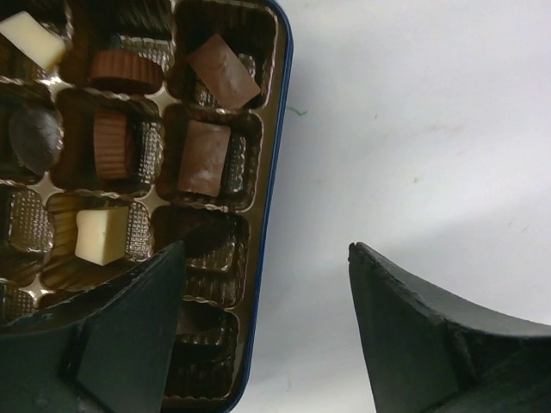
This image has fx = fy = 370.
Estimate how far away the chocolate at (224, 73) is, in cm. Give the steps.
Actual size ≈ 1.9 cm
Edge pixels: (208, 86), (240, 61)
Apparent size = sqrt((240 - 208)^2 + (86 - 61)^2) = 41 px
Depth = focal length * actual size / apparent size = 370 * 1.9 / 41 = 17.1 cm
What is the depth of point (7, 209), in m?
0.18
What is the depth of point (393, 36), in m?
0.21
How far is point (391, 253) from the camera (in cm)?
22.2
